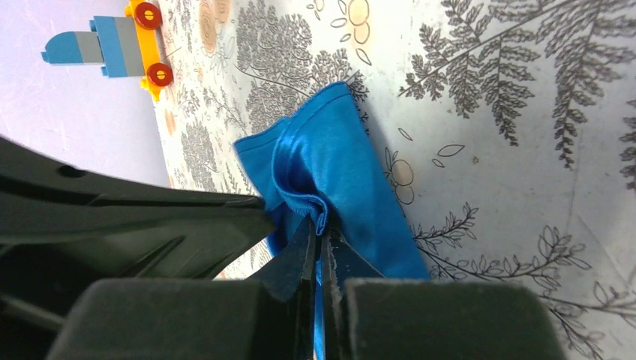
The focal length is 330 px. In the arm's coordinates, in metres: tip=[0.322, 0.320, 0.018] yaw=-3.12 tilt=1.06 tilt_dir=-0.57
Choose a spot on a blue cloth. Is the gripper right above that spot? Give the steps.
Blue cloth: at (310, 161)
Where the gripper would land: (340, 216)
Error right in the picture ≈ 0.007 m (as if seen from straight overhead; perspective puts the point's pixel left of the landing spot)
Error up in the picture ≈ 0.033 m
Picture right, in the arm's axes = (cos(yaw), sin(yaw)) = (cos(-3.12), sin(-3.12)) = (-1.000, -0.022)
Picture up, in the arm's axes = (-sin(yaw), cos(yaw)) = (0.022, -1.000)
Move = error right × picture right + error up × picture up = 0.007 × (-1.000, -0.022) + 0.033 × (0.022, -1.000) = (-0.006, -0.033) m
Goal = tip + move = (0.322, 0.320) + (-0.006, -0.033) = (0.316, 0.287) m
Length of the move = √((-0.006)² + (-0.033)²) = 0.034 m
Lined up (within 0.02 m)? 0.034 ≥ 0.02, so no
